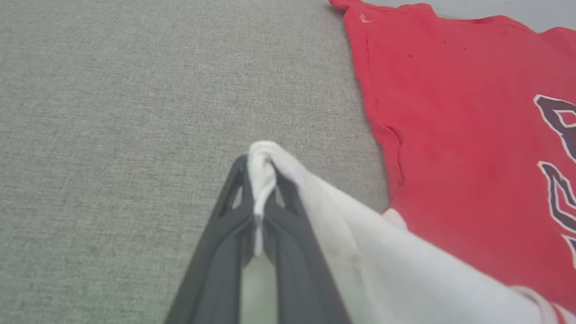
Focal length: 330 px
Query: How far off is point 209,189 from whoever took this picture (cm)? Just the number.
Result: 16.4
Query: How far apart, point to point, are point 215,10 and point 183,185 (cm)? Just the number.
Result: 19.6
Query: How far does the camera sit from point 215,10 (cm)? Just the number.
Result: 29.0
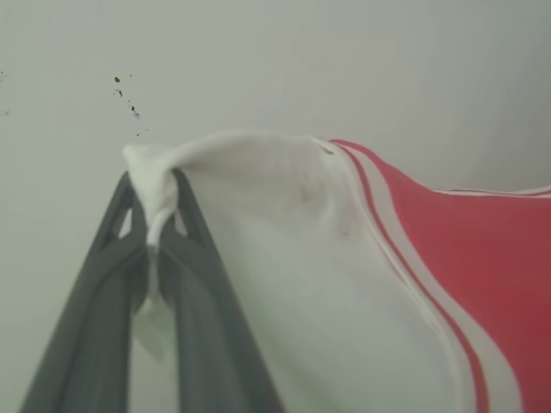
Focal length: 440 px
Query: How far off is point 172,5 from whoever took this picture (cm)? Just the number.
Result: 35.3
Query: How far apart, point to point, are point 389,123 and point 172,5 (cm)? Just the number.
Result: 23.7
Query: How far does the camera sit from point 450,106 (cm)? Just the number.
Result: 48.0
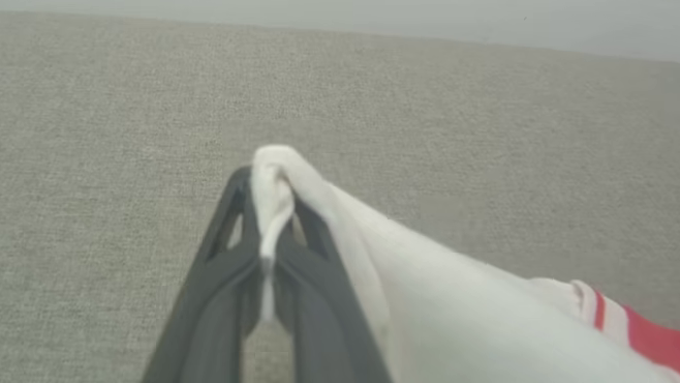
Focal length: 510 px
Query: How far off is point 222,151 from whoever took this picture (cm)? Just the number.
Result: 26.3
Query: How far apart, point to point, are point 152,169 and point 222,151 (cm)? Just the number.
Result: 3.8
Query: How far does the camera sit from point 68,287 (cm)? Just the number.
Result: 19.1
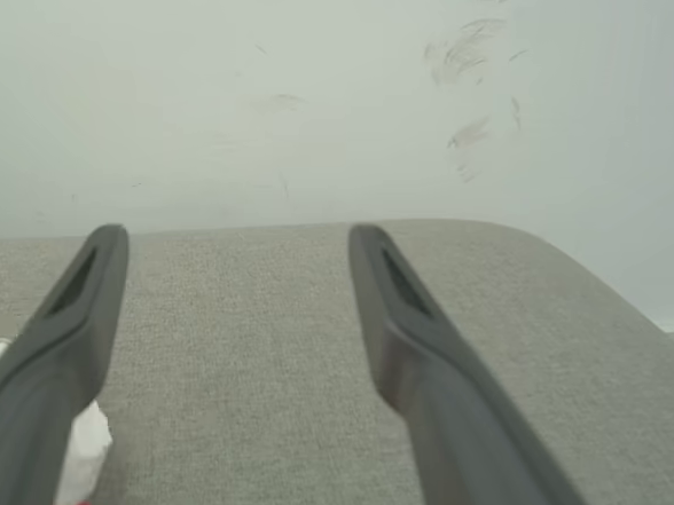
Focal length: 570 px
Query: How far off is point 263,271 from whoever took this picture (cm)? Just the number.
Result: 39.7
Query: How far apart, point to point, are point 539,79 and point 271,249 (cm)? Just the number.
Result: 39.3
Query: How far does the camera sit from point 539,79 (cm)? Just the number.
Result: 64.8
